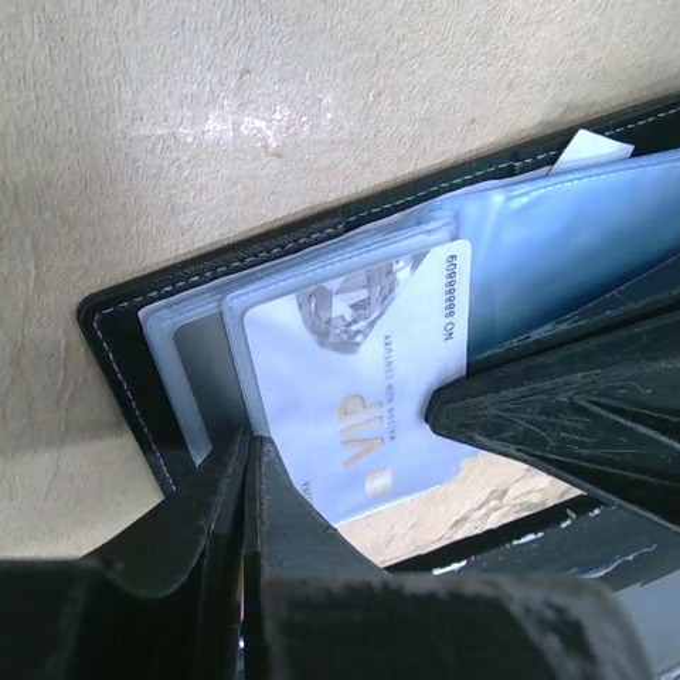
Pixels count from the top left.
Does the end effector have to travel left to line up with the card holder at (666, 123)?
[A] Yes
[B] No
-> [B]
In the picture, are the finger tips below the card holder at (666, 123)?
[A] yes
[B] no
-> [A]
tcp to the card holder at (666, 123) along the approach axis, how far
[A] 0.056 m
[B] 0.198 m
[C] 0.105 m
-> [A]
